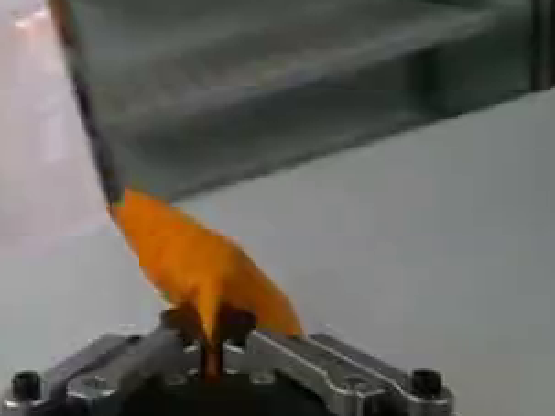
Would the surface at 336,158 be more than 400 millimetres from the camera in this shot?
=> yes
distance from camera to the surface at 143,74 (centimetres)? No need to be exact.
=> 143 centimetres
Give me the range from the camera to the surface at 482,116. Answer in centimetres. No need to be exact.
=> 77 centimetres
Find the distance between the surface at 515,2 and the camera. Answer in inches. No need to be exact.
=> 54 inches
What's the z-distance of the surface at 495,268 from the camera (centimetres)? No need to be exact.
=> 52 centimetres
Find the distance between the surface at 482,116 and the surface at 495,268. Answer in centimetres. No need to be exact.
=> 31 centimetres
